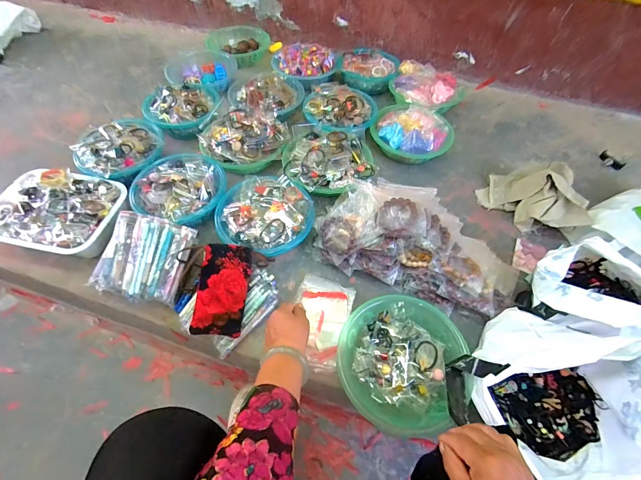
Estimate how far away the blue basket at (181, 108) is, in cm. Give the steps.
Edges: (141, 106), (218, 106)
Real span ≈ 23.8 cm
Apparent span = 218 - 141 = 77 px
Focal length ≈ 320 px
Depth = focal length * real span / apparent span = 320 * 23.8 / 77 = 98.9 cm
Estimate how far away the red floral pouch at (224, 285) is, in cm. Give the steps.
Edges: (230, 244), (213, 335)
Real span ≈ 18.2 cm
Apparent span = sqrt((230 - 213)^2 + (335 - 244)^2) = 93 px
Depth = focal length * real span / apparent span = 320 * 18.2 / 93 = 62.6 cm
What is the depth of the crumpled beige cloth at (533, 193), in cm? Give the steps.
Edges: (479, 204), (581, 194)
Real span ≈ 26.8 cm
Apparent span = sqrt((581 - 479)^2 + (204 - 194)^2) = 102 px
Depth = focal length * real span / apparent span = 320 * 26.8 / 102 = 84.1 cm
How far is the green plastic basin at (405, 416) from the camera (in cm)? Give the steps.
Edges: (403, 295), (403, 436)
Real span ≈ 26.7 cm
Apparent span = 436 - 295 = 141 px
Depth = focal length * real span / apparent span = 320 * 26.7 / 141 = 60.6 cm
